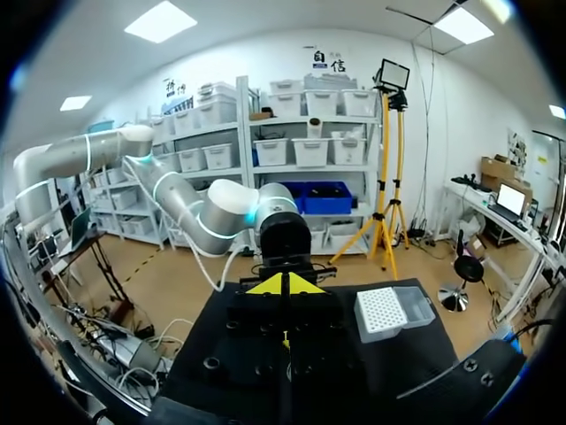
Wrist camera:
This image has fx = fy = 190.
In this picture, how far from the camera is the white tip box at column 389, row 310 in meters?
Roughly 0.34 meters
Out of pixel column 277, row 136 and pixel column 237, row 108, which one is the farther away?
Pixel column 277, row 136
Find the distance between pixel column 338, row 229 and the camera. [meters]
Roughly 1.89 meters
